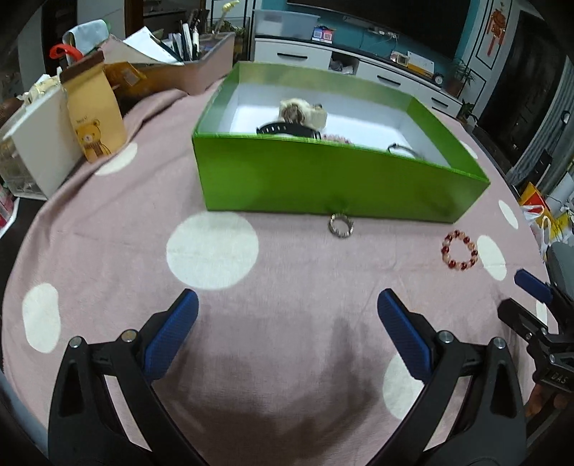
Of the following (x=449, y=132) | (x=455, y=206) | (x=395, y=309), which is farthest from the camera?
(x=449, y=132)

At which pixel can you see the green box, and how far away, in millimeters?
(322, 180), 154 millimeters

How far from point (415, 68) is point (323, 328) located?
7.796 ft

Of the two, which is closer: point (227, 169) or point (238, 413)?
point (238, 413)

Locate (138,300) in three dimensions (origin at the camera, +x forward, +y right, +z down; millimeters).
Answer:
(124, -105, 52)

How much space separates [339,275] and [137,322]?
150 mm

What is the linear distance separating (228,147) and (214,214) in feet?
0.22

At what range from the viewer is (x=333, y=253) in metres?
0.17

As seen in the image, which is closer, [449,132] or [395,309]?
[395,309]

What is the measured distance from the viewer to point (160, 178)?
19.0 centimetres

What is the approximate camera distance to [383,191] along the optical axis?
164mm

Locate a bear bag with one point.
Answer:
(94, 118)

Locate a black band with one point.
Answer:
(287, 128)

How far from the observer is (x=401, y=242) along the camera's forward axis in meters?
0.18

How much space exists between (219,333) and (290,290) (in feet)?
0.19

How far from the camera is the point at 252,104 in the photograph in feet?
0.94

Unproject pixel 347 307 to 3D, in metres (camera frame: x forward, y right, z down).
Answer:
(0.145, 0.042, 0.056)

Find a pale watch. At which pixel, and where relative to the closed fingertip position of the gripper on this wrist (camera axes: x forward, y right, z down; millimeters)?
(303, 110), offset (96, 19, -168)

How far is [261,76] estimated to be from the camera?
25.0 centimetres

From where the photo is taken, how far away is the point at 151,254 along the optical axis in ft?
0.48

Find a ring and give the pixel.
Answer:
(340, 225)

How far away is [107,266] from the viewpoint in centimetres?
13.2

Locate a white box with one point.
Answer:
[39, 143]
